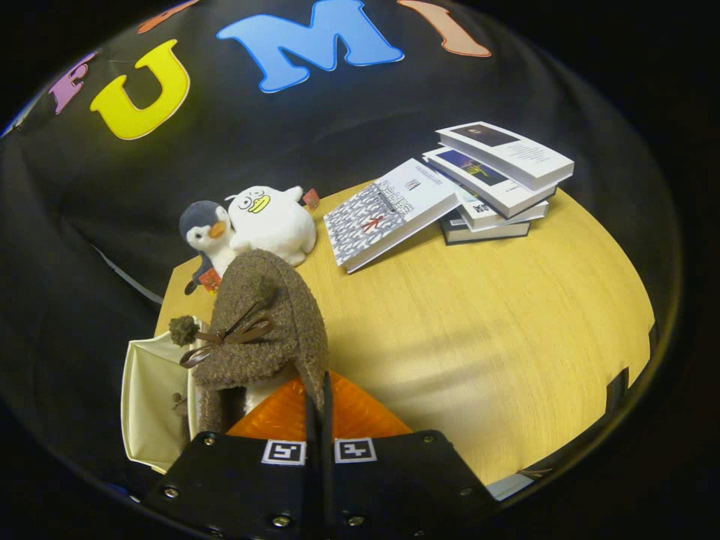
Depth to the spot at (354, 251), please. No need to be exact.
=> 42 centimeters
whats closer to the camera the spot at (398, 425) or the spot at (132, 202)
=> The spot at (398, 425)
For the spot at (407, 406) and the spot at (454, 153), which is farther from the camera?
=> The spot at (454, 153)
